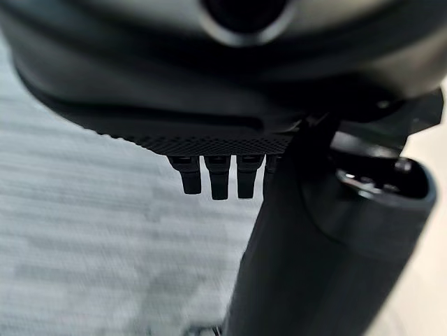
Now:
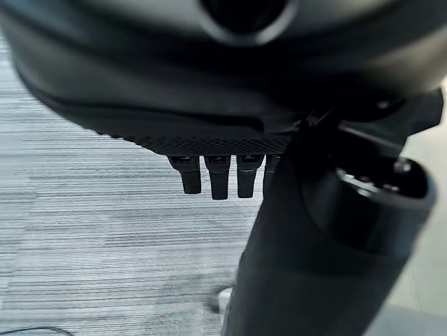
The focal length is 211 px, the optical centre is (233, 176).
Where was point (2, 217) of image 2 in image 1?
out of view
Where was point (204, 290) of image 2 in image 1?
out of view
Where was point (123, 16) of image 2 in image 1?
on the gripper
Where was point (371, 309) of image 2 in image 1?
on the gripper
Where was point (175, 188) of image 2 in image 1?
[105, 230]
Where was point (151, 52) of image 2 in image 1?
on the gripper
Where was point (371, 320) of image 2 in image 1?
on the gripper
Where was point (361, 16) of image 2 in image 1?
on the gripper
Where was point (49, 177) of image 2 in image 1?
out of view
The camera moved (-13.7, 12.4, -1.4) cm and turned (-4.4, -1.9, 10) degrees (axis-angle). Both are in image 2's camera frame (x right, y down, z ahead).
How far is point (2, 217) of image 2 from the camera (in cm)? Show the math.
Match in image 1: out of view, so can't triangulate
Estimated depth ≈ 58.9 cm
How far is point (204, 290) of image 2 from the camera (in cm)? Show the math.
Match in image 1: out of view, so can't triangulate
Estimated depth ≈ 55.5 cm
